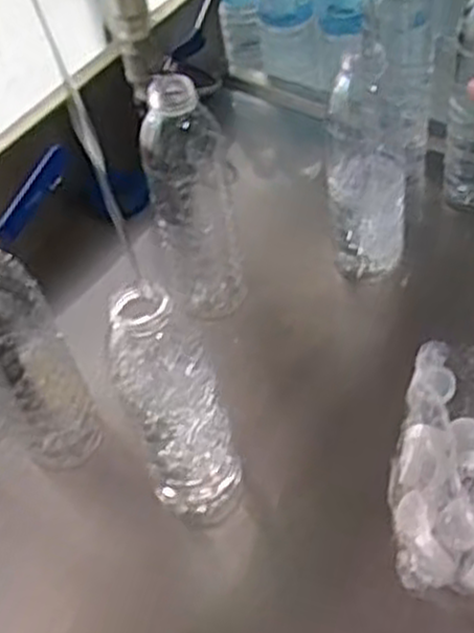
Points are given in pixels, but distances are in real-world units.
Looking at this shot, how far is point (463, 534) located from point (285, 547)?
0.127 metres

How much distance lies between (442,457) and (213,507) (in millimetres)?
168

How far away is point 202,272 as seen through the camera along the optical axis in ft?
2.319

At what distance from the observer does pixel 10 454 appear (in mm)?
667

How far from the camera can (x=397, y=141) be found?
0.757 m

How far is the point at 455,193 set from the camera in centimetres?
76.6

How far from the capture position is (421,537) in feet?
1.779

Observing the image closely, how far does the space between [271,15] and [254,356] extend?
37.6 centimetres

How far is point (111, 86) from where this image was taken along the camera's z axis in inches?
31.78

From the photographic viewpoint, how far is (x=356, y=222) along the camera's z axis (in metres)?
0.675

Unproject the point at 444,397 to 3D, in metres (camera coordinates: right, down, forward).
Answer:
(0.159, 0.062, 0.626)

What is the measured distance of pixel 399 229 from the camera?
68.9cm

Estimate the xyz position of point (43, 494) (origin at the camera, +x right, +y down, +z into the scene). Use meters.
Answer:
(-0.152, 0.142, 0.676)

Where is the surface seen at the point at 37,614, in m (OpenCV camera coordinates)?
(-0.171, 0.257, 0.728)

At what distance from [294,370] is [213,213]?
0.604 feet

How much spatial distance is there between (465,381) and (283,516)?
0.178 m

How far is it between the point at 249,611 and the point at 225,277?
29.9 cm

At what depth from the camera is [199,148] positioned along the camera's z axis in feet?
2.069
